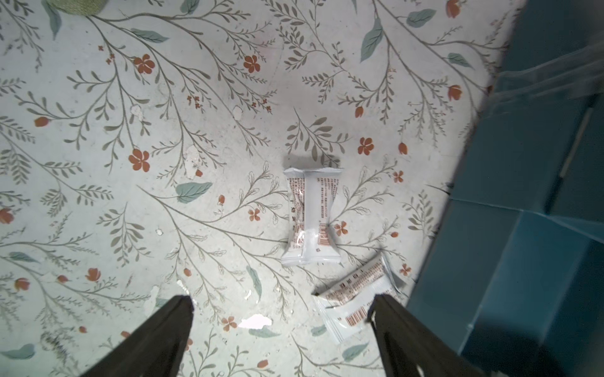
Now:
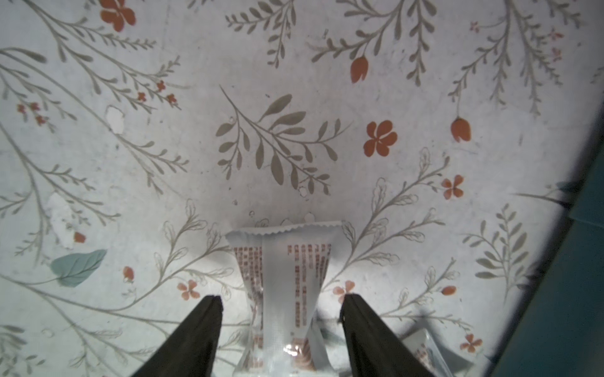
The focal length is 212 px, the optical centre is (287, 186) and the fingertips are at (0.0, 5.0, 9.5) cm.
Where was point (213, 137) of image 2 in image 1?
[285, 131]
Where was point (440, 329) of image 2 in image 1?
[389, 258]
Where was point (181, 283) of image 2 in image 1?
[251, 210]
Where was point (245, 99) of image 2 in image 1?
[304, 115]
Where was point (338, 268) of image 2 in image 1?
[338, 213]
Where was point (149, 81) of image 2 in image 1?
[259, 98]
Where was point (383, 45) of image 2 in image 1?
[370, 103]
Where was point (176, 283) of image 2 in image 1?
[248, 209]
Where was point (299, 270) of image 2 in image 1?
[323, 190]
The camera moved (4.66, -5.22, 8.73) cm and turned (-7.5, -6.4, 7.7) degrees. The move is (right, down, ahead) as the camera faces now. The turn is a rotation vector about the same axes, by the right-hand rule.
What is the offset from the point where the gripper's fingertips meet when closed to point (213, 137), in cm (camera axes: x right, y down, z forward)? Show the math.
Match in image 1: (285, 131)
Lens distortion: small
Corrected for the turn = (285, 131) rotated by (7.5, 6.4, -7.7) degrees = (299, 99)
Disparity in x = 299 − 213 = 86 px
Pixels from centre = 299 − 287 = 12 px
Depth = (focal length × move right − pixels from centre × move ahead) / disparity = (212 × 4.66 − 12 × 8.73) / 86 = (987.92 − 104.76) / 86 = 883.16 / 86 = 10.3 cm
Right of the camera ≈ -3.6 cm
Down from the camera ≈ -2.2 cm
From the fingertips = (right, down, depth) − fingertips = (-3.6, -2.2, 10.3) − (0.0, 5.0, 9.5) = (-3.6, -7.2, 0.8) cm
Between the fingers? no
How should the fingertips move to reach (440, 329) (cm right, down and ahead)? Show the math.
Match in image 1: (389, 258)
Lens distortion: small
Corrected for the turn = (389, 258) rotated by (7.5, 6.4, -7.7) degrees = (423, 216)
Disparity in y = 216 − 329 = -113 px
Pixels from centre = 216 − 186 = 30 px
Depth = (focal length × move down − pixels from centre × move ahead) / disparity = (212 × (-5.22) − 30 × 8.73) / (-113) = (-1106.64 − 261.9) / (-113) = -1368.54 / (-113) = 12.1 cm
Right of the camera ≈ 8.8 cm
Down from the camera ≈ 7.7 cm
From the fingertips = (right, down, depth) − fingertips = (8.8, 7.7, 12.1) − (0.0, 5.0, 9.5) = (8.8, 2.7, 2.6) cm
Between the fingers? no
